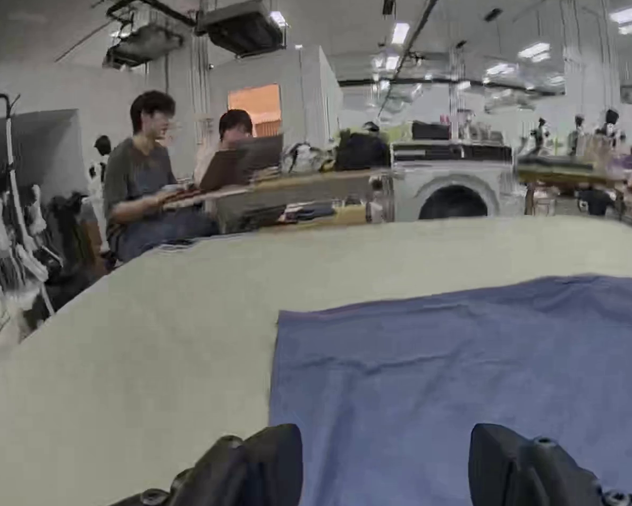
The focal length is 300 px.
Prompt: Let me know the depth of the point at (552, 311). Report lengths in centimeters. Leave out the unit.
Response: 36.7

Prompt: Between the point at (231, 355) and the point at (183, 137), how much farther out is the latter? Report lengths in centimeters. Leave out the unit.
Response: 498.3

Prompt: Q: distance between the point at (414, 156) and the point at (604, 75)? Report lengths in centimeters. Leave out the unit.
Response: 653.2

